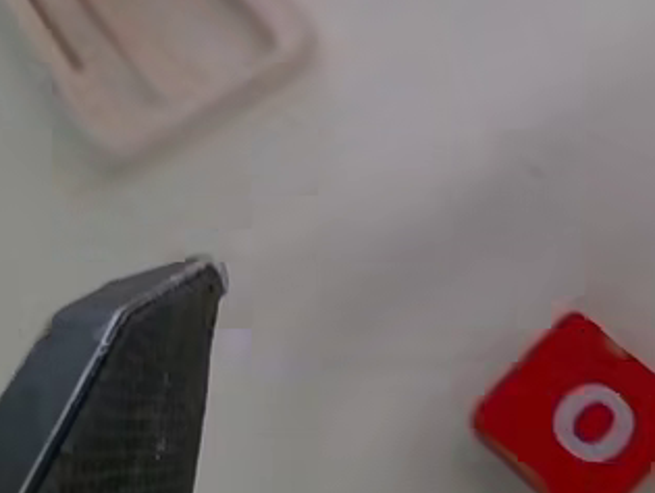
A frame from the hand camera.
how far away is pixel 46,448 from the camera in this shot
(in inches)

2.5 inches

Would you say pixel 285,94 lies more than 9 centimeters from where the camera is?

Yes

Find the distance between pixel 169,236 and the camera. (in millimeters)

197 millimeters

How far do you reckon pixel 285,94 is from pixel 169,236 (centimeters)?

4.7 centimeters

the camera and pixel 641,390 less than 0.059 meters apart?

No

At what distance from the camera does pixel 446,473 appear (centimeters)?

15.3 centimeters

